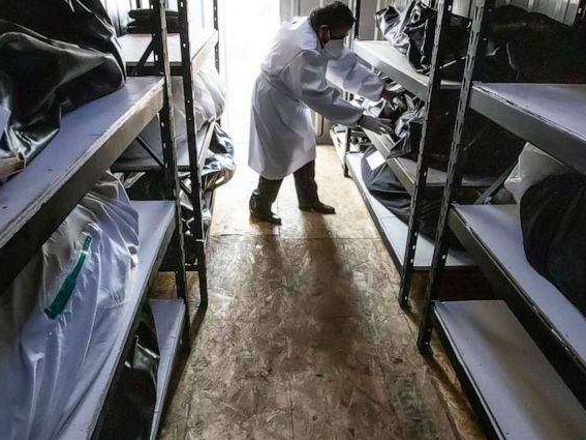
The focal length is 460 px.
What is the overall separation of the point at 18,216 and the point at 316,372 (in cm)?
128

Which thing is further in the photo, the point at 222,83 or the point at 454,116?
the point at 222,83

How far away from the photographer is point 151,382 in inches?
47.0

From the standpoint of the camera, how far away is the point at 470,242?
1.35 m

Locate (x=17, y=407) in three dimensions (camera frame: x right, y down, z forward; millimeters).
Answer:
(-409, 277, 663)

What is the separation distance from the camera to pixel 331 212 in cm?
281

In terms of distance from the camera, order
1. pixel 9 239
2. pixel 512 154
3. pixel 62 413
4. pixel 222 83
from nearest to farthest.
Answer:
pixel 9 239
pixel 62 413
pixel 512 154
pixel 222 83

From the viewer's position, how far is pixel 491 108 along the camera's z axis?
1190 millimetres

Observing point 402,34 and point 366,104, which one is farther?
point 366,104

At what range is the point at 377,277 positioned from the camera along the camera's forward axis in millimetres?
2189

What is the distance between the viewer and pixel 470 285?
6.87 feet

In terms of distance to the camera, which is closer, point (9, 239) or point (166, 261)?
point (9, 239)

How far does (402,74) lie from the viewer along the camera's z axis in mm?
1980

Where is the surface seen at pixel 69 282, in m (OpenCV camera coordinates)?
(-0.42, 0.12, 0.86)

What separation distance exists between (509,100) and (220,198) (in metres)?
2.09

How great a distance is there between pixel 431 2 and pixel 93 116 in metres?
2.45

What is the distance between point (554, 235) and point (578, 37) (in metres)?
0.92

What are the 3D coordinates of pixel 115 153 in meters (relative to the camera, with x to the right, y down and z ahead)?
(-0.36, -0.13, 0.92)

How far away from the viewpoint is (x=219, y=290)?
6.76 feet

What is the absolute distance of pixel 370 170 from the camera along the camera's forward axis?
271 cm

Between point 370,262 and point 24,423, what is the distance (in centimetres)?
183

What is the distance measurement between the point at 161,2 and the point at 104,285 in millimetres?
762

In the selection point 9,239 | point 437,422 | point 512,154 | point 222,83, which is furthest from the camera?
point 222,83
